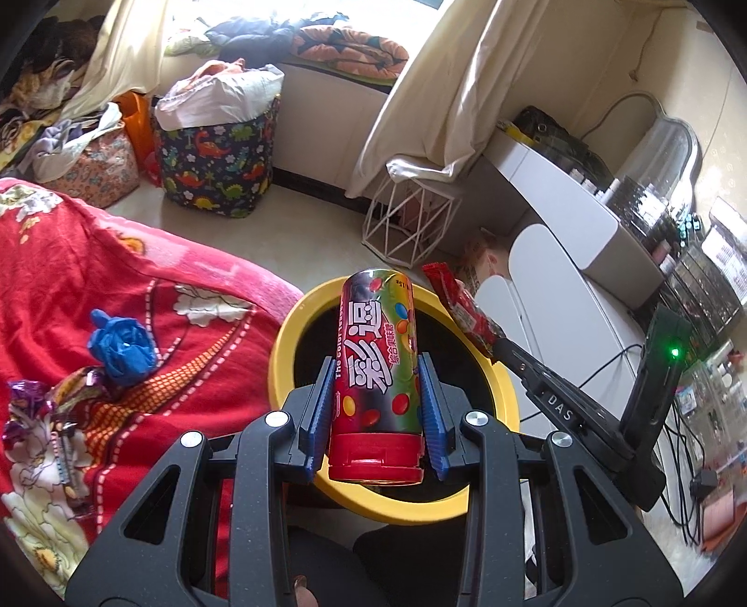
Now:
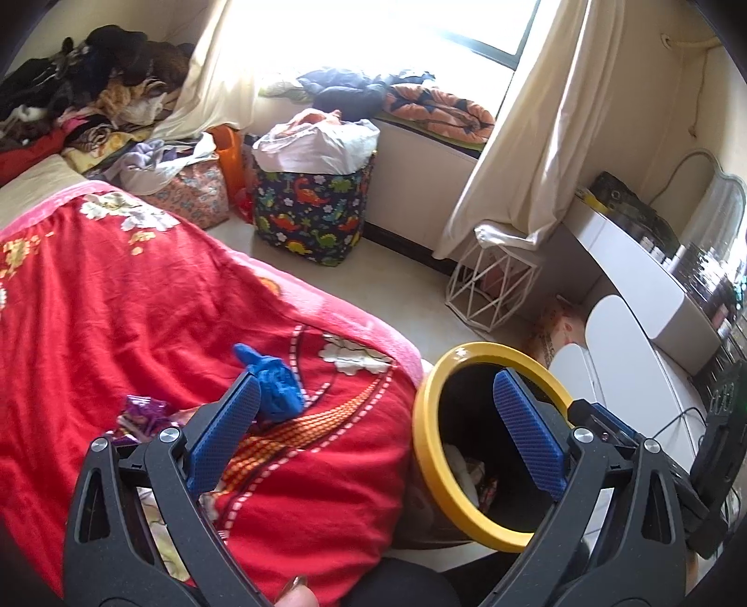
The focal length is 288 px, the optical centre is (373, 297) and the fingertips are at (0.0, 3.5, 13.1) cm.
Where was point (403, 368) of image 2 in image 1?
[268, 312]
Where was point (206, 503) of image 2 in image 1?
[77, 479]
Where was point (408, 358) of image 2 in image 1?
[281, 301]
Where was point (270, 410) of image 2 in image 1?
[112, 374]
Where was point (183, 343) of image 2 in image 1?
[56, 320]
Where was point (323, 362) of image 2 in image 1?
[176, 316]
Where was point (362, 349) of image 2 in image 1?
[217, 296]
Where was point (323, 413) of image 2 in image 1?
[173, 372]
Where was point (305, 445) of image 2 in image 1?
[156, 408]
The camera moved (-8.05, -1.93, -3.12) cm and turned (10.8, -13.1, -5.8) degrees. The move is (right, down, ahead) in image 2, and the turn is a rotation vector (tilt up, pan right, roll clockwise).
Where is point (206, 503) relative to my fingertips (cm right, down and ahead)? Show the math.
Match in image 1: (77, 479)
Lens distortion: too large to triangulate
Depth by eye ≈ 13.5 cm
Right of the camera ≈ -11.6 cm
Down from the camera ≈ 14.3 cm
From the fingertips = (right, down, depth) − fingertips = (-11.6, 14.3, 13.5) − (0.0, 3.5, 13.1) = (-11.6, 10.8, 0.4) cm
Between the fingers? no
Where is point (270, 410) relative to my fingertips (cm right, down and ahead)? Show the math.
Match in image 1: (112, 374)
Lens distortion: too large to triangulate
Depth by eye ≈ 19.5 cm
Right of the camera ≈ -7.7 cm
Down from the camera ≈ 8.5 cm
From the fingertips = (right, down, depth) − fingertips = (-7.7, 8.5, 19.5) − (0.0, 3.5, 13.1) = (-7.7, 5.0, 6.4) cm
Between the fingers? no
